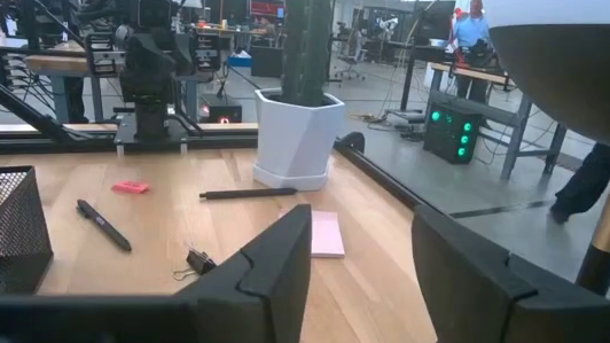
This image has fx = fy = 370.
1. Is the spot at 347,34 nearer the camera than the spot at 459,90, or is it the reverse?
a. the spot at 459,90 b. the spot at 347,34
a. the spot at 459,90
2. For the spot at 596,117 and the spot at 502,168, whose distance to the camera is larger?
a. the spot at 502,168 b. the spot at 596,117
a. the spot at 502,168
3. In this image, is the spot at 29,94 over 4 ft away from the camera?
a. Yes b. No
a. Yes
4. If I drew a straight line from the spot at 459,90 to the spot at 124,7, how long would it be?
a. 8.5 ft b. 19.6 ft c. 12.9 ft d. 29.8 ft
c. 12.9 ft
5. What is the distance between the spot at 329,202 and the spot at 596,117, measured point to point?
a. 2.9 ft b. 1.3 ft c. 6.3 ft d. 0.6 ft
b. 1.3 ft
